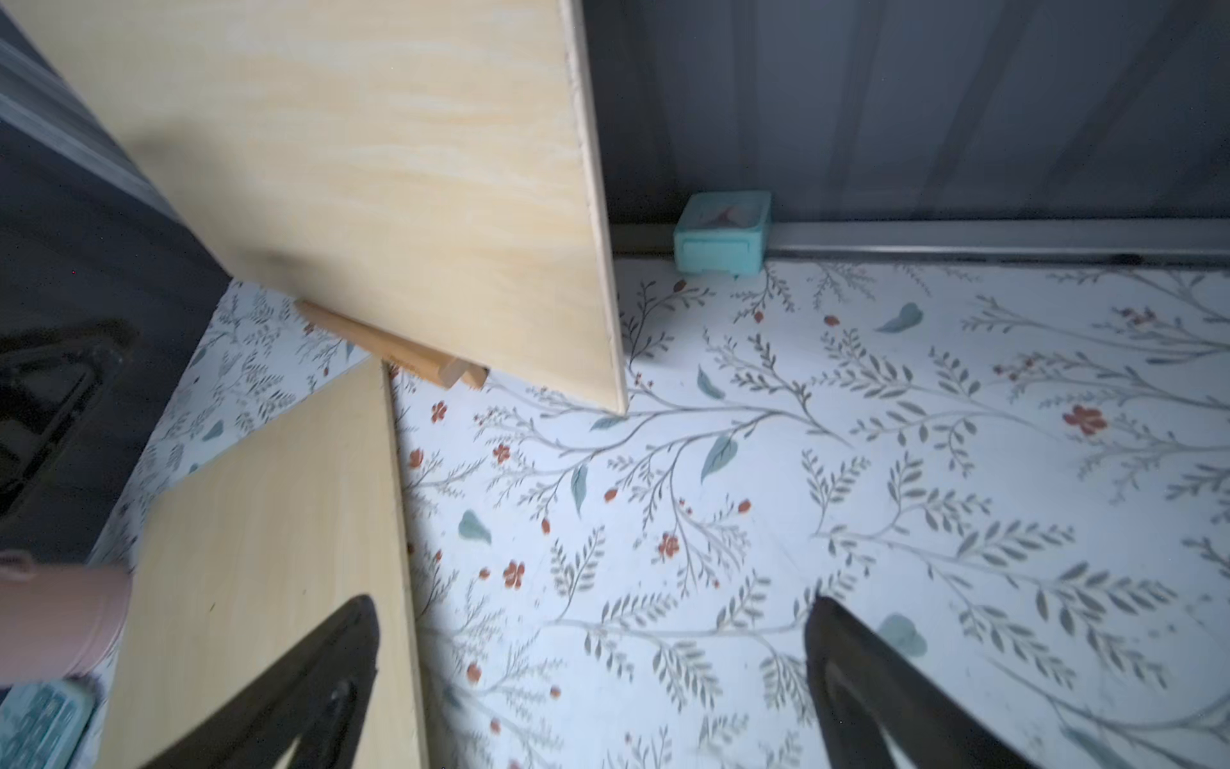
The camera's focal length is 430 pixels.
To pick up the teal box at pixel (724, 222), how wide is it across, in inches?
Approximately 2.4 inches
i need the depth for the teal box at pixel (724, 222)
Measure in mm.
Approximately 296 millimetres
